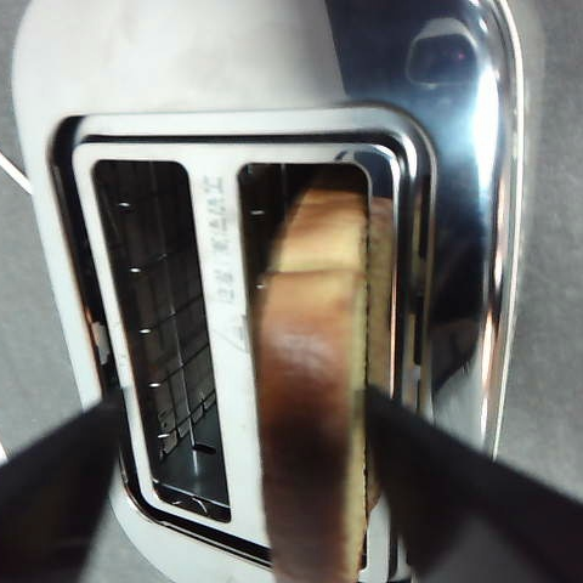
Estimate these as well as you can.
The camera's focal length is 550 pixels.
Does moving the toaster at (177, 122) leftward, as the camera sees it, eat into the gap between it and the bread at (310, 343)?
No.
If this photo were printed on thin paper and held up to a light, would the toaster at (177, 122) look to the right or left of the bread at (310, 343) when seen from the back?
Right.
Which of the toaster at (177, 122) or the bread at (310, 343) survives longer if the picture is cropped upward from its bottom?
The toaster.
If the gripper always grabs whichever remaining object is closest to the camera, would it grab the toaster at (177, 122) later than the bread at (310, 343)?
Yes.
